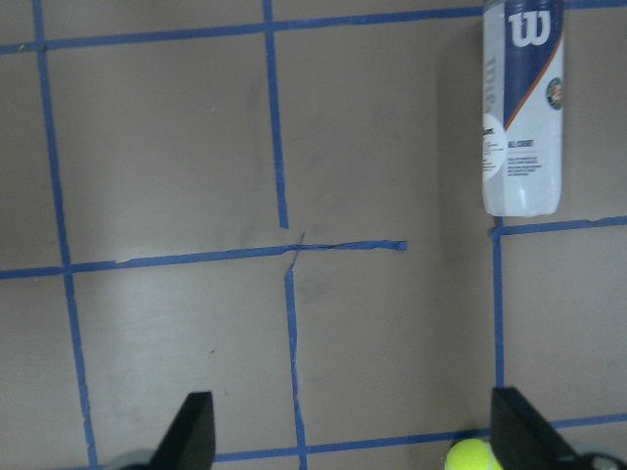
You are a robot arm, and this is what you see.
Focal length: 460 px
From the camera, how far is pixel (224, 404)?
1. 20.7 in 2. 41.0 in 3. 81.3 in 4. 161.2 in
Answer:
1
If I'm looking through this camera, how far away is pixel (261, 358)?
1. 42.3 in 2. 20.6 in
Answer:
2
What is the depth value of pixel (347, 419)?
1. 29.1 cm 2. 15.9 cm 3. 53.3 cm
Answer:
3
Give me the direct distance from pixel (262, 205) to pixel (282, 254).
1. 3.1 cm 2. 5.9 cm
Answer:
2
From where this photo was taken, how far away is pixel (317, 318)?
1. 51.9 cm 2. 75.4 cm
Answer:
1
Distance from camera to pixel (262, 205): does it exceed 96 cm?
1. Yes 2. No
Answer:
2
